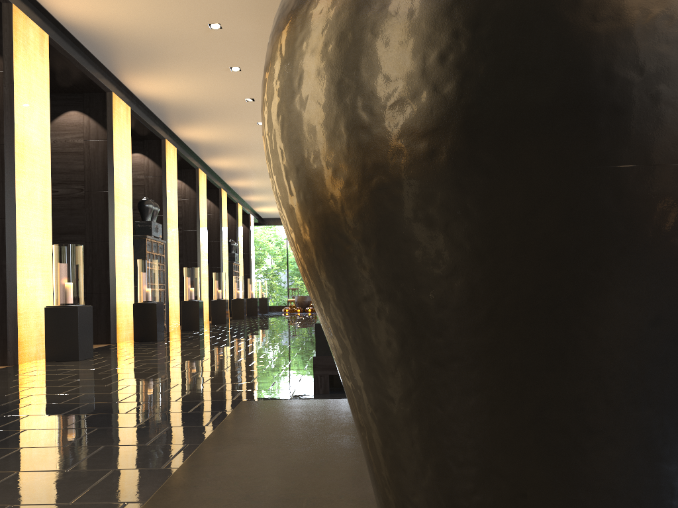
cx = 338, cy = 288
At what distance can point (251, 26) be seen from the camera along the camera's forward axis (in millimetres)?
7931

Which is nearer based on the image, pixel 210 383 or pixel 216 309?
pixel 210 383

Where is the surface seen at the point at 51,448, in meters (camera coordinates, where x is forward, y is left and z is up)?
(2.86, 1.40, -0.78)

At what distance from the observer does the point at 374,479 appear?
324 millimetres

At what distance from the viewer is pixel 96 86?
30.6 ft

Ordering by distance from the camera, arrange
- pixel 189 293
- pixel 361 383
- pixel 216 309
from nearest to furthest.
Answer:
pixel 361 383, pixel 189 293, pixel 216 309

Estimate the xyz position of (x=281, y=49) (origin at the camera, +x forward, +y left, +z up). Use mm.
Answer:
(278, 27, 113)

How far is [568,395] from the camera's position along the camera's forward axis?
0.23 metres

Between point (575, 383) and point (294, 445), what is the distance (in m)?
0.61

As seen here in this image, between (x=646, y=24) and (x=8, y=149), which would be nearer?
(x=646, y=24)

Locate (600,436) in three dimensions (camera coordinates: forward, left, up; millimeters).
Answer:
(238, -106, -60)

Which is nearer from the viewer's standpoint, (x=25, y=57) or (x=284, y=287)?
(x=25, y=57)

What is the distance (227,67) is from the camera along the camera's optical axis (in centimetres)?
936

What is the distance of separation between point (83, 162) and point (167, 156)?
3.27m

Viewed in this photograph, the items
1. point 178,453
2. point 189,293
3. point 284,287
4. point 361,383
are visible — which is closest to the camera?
point 361,383

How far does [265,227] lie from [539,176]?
1307 inches

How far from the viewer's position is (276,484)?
633mm

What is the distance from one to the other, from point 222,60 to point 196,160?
653cm

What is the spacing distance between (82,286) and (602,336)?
7.63 meters

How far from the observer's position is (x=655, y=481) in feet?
0.80

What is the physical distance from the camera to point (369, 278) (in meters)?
0.26

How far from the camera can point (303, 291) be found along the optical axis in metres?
29.9

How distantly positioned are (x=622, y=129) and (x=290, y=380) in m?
4.90
